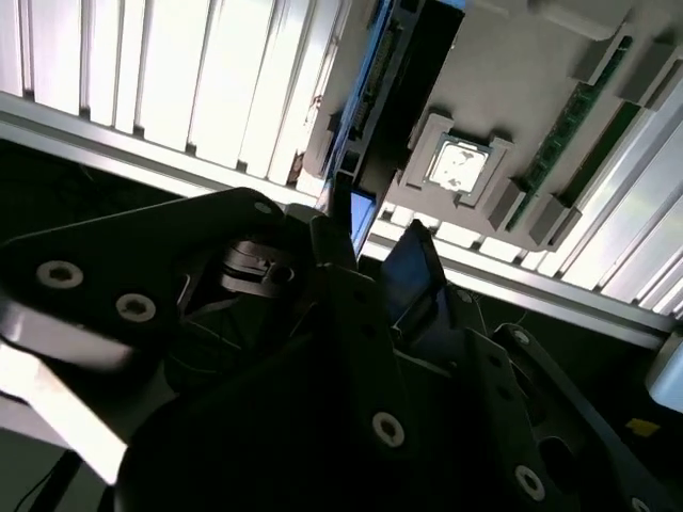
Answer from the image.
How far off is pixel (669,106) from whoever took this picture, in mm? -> 285 mm
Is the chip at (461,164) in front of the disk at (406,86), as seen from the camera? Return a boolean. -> false
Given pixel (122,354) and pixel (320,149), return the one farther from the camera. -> pixel (320,149)
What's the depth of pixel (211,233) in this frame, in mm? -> 93 mm
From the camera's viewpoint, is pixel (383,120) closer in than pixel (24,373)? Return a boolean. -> false
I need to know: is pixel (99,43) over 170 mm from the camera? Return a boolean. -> true
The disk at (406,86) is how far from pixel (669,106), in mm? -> 252 mm
